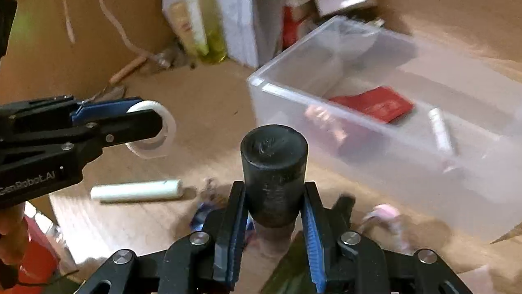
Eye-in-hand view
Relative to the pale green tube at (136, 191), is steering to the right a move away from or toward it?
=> away from
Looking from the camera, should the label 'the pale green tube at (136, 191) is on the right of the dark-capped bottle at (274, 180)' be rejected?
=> yes
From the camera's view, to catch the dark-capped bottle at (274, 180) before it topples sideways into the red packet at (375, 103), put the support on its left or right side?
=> right
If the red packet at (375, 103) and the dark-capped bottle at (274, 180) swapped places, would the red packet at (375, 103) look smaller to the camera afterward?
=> no
